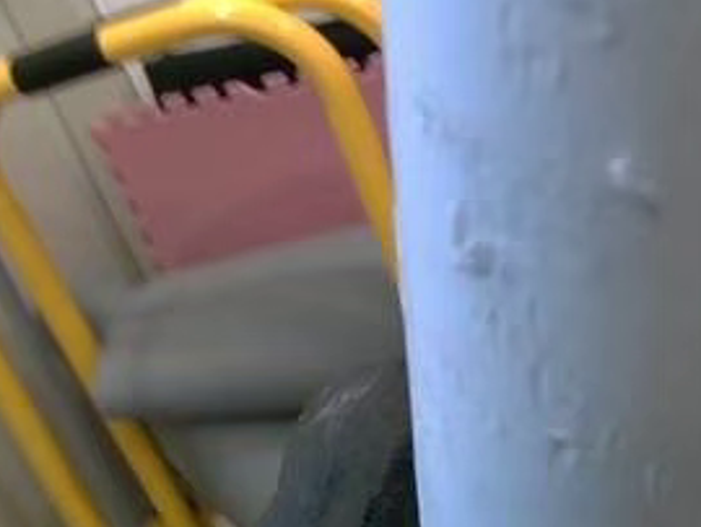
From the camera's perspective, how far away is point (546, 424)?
0.192ft

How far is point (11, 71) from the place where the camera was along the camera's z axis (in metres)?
0.998

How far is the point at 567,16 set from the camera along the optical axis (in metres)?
0.050

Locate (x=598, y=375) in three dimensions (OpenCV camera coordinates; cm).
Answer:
(1.4, 0.6, 5.8)

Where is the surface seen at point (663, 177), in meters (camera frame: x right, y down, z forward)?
(0.016, -0.004, 0.053)

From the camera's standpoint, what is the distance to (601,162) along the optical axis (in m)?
0.053

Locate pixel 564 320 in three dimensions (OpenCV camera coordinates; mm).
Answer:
(12, 3, 57)

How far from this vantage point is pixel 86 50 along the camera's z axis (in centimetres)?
98.1

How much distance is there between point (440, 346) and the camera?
0.061 metres

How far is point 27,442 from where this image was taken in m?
1.244

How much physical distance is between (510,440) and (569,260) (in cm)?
1.1

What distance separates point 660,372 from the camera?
5.7 centimetres

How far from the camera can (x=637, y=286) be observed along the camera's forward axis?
56 mm
